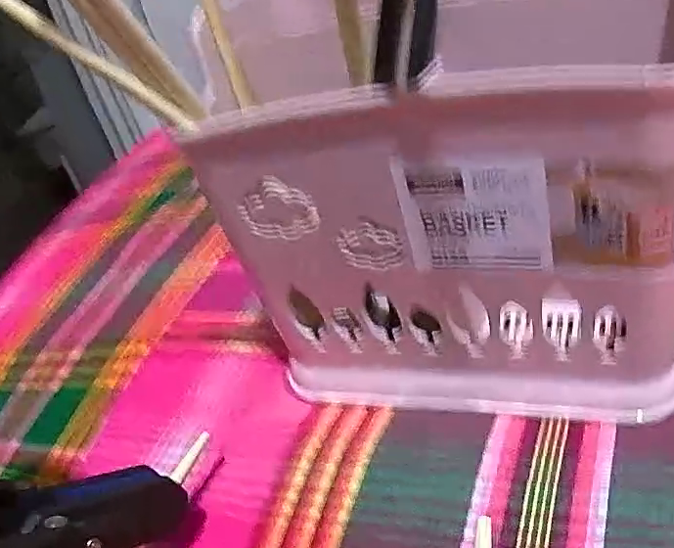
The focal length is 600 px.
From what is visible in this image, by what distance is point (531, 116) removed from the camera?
0.127 meters

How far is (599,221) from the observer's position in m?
0.137

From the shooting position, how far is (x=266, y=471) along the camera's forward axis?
0.652ft

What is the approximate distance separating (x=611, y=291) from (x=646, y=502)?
60mm

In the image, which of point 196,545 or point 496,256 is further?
point 196,545

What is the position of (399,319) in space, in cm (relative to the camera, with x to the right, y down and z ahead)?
(1.9, 1.4, 18.6)

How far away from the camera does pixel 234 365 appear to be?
25.4 centimetres

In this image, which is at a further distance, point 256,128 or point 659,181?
point 256,128

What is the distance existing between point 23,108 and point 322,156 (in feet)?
9.841

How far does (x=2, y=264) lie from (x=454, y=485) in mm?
2933

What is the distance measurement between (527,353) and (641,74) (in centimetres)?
9.3

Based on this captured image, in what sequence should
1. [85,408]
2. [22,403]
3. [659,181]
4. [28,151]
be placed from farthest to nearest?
[28,151] > [22,403] > [85,408] > [659,181]

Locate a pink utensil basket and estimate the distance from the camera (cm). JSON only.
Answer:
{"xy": [475, 226], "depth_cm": 15.3}

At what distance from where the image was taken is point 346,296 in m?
0.189

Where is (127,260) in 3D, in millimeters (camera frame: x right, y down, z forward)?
(-140, -15, 387)

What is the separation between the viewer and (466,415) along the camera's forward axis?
0.189 m

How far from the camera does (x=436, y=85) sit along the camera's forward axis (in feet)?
0.430

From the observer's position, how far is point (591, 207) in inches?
5.34
